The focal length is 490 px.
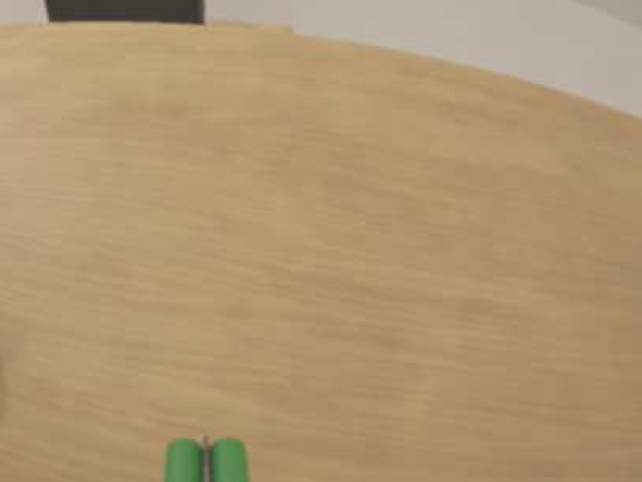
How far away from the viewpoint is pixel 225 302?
23.1cm

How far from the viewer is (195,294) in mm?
232

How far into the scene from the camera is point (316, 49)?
1.365ft

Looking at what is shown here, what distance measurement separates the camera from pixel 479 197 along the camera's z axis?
312 mm

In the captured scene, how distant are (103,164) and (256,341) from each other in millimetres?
156

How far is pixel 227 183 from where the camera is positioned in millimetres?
286

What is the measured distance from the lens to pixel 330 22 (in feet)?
8.285

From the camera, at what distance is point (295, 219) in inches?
10.79

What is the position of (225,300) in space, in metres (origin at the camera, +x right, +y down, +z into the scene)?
(-0.046, 0.029, 0.232)

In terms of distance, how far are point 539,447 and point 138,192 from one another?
0.255 metres

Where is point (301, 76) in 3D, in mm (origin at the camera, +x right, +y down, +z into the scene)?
(-12, -131, 380)

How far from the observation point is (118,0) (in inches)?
60.04

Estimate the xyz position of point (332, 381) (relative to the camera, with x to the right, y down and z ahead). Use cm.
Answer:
(0.6, 6.2, 21.3)

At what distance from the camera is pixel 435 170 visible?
32.3 centimetres
